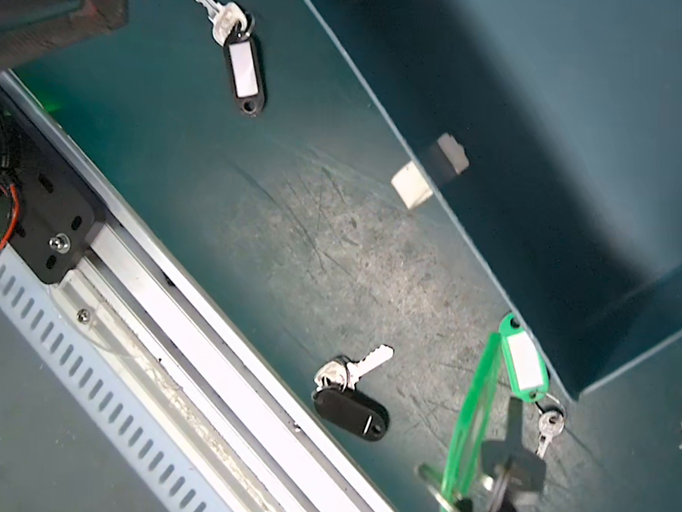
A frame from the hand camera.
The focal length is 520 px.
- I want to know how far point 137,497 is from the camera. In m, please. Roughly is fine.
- approx. 0.41 metres
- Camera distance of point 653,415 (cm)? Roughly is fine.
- approx. 25 centimetres
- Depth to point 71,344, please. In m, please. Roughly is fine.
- approx. 0.43 metres
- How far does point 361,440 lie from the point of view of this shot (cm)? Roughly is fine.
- approx. 33 centimetres
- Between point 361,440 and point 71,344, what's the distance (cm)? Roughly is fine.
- approx. 23 centimetres
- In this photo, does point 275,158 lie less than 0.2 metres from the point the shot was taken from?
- nope
